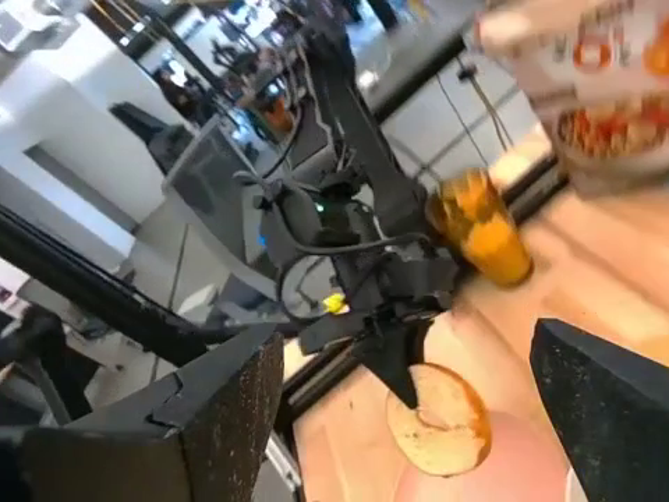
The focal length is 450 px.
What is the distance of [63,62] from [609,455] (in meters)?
5.751

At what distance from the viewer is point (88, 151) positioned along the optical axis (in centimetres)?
508.0

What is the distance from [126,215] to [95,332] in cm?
174.2

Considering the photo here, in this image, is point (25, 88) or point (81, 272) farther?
point (25, 88)

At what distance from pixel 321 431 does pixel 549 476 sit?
0.344 metres

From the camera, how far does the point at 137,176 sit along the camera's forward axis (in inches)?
207.71

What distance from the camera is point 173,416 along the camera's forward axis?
0.204 ft

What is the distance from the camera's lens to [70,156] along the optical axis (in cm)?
506.2

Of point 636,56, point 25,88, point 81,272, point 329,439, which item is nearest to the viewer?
point 636,56

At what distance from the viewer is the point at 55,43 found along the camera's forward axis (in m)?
4.668

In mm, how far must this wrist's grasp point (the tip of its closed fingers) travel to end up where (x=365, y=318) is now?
299

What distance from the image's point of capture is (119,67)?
4.855 meters

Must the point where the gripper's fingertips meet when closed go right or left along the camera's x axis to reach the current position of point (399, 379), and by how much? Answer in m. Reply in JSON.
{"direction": "right", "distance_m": 0.043}

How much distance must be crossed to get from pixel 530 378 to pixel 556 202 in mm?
286

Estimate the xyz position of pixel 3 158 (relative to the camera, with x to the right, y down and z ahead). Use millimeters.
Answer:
(-3376, -949, 4876)

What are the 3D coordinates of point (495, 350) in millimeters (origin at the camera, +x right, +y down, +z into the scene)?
(202, 125, 548)

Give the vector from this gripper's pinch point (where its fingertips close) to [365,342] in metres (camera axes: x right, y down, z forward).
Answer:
(0.011, 0.065, 0.308)

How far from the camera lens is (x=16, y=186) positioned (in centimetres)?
493.9

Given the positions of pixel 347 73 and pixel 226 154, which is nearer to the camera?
pixel 347 73

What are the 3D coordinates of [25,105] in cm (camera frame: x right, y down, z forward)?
(-309.8, -146.9, 478.5)

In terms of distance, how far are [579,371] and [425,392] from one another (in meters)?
0.358

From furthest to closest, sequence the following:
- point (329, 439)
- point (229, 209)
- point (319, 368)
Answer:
1. point (229, 209)
2. point (319, 368)
3. point (329, 439)

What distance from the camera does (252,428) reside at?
86 mm

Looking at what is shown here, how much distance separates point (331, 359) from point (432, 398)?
33.8cm

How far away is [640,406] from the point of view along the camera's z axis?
0.214 ft

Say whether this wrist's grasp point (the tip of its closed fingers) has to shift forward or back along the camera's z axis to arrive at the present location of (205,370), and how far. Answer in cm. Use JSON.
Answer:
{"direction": "back", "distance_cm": 3.1}

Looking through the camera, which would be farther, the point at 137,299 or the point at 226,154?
the point at 226,154
